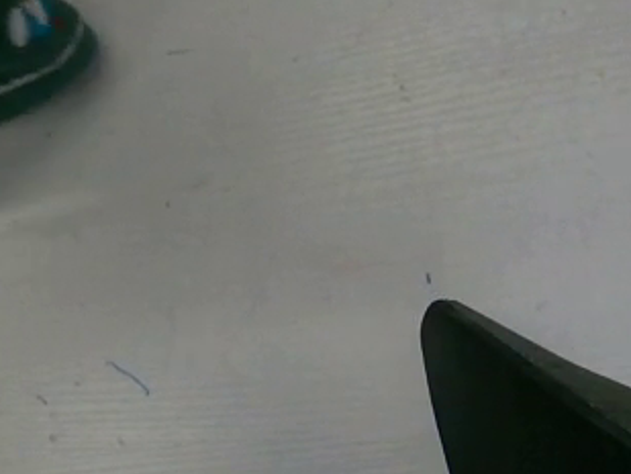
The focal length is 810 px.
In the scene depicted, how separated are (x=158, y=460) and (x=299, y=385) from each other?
0.072 metres

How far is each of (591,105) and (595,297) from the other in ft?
0.239

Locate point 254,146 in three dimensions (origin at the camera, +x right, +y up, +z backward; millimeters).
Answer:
(-26, 38, -340)

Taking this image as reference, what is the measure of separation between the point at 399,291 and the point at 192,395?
0.324ft

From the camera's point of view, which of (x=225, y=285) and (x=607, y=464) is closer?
(x=607, y=464)

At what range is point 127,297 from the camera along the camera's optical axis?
349 mm

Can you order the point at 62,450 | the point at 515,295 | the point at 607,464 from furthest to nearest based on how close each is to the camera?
the point at 62,450 > the point at 515,295 > the point at 607,464

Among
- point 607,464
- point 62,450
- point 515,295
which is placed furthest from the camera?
point 62,450

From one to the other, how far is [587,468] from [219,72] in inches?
10.83

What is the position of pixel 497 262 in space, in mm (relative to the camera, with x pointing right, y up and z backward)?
(70, -10, -326)

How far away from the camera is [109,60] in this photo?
349mm

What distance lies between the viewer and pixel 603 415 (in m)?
0.096

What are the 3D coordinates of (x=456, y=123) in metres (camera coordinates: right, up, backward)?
(0.055, 0.045, -0.328)

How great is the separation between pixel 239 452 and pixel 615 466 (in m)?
0.271

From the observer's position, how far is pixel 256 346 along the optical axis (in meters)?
0.341

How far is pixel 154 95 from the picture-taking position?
13.63 inches

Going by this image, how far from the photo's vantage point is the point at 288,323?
1.110 ft

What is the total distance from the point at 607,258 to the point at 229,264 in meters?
0.147

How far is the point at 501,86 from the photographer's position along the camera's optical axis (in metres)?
0.326

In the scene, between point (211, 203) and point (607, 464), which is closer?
point (607, 464)

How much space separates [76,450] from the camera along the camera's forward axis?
13.91 inches

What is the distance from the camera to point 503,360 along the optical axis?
0.387ft
